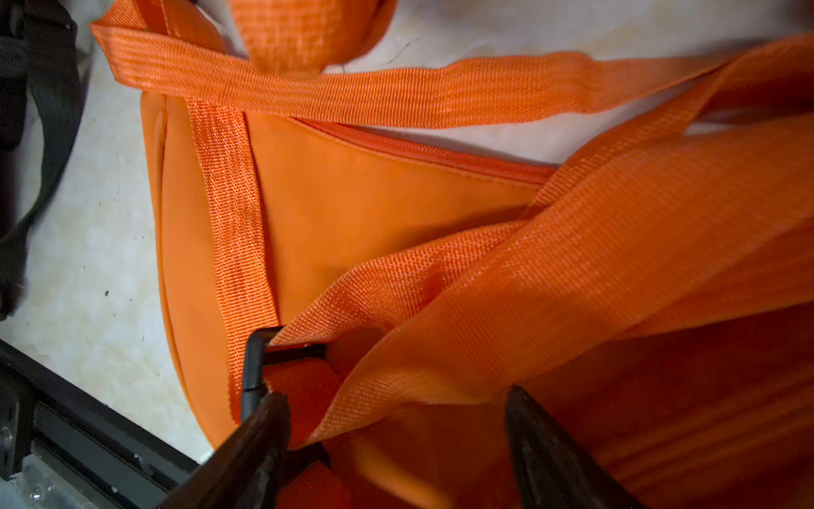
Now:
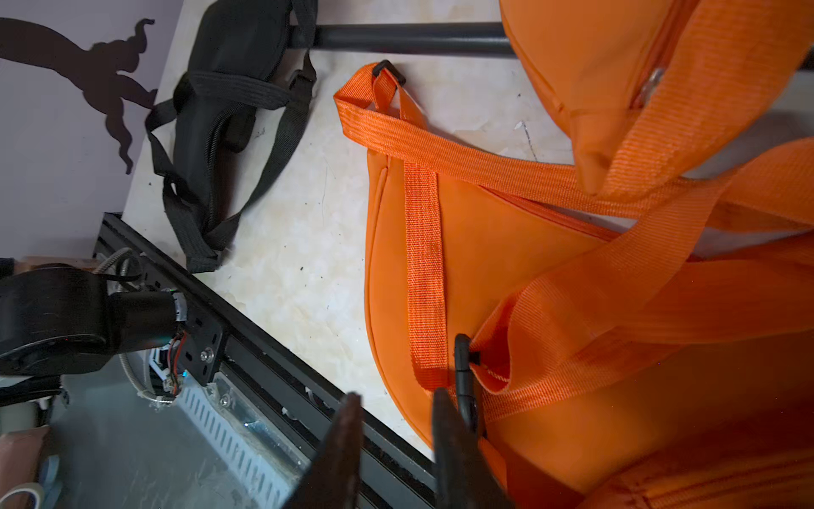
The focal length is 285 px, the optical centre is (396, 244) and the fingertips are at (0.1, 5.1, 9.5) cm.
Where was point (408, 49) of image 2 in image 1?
out of view
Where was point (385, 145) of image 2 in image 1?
[152, 78]
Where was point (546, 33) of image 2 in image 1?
out of view
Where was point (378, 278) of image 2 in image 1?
[174, 274]
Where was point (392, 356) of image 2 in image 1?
[205, 383]
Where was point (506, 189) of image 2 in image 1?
[325, 116]
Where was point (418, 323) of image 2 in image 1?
[237, 328]
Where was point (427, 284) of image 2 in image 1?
[243, 270]
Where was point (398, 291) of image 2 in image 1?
[205, 289]
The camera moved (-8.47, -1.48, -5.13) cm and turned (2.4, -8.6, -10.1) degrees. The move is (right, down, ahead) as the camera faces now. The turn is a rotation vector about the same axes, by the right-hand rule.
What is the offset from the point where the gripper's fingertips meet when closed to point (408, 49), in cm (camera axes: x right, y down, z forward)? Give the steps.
Same point in image 1: out of view, so can't triangulate
Depth by eye ≈ 24.7 cm
Right of the camera ≈ 1.0 cm
Down from the camera ≈ -15.7 cm
Offset = (right, down, depth) − fingertips = (1.0, -15.7, 24.7) − (0.1, 5.1, 9.5) = (0.9, -20.8, 15.2) cm
Would closing now pinch that exact spot? no
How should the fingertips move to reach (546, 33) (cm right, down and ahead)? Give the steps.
Same point in image 1: out of view, so can't triangulate
Depth by eye ≈ 12.6 cm
Right of the camera ≈ 6.7 cm
Down from the camera ≈ -8.7 cm
Offset = (right, down, depth) − fingertips = (6.7, -8.7, 12.6) − (0.1, 5.1, 9.5) = (6.6, -13.8, 3.1) cm
Would closing now pinch that exact spot? no
